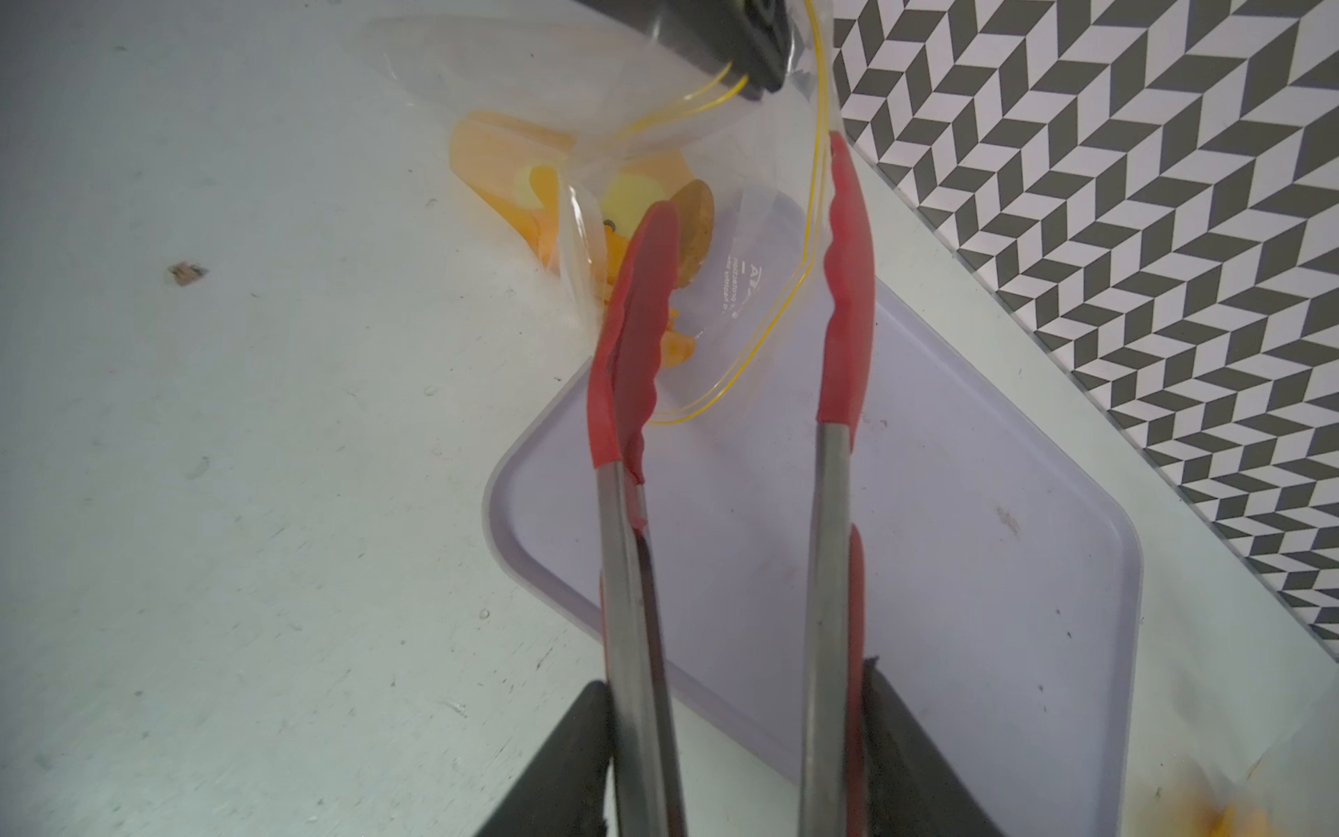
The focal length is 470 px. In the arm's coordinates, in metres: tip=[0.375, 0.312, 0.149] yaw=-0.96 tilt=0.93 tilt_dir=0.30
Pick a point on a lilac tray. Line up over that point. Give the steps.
Lilac tray: pixel (1001, 547)
Spot straight below the gripper: (589, 670)
Offset right in the image ≈ 0.280 m
Offset up in the image ≈ 0.070 m
Image right, in the arm's axes = (cos(yaw), sin(yaw)) = (cos(-0.96), sin(-0.96)) = (0.574, -0.819)
Image up, in the arm's axes = (-sin(yaw), cos(yaw)) = (0.819, 0.574)
Move = offset right × image right + offset up × image up = 0.280 × (0.574, -0.819) + 0.070 × (0.819, 0.574) = (0.218, -0.189) m
New position = tip + move = (0.375, 0.312) + (0.218, -0.189) = (0.593, 0.123) m
Distance to move = √(0.218² + (-0.189)²) = 0.289 m
Lined up before the move (within 0.02 m)? 0.289 ≥ 0.02, so no
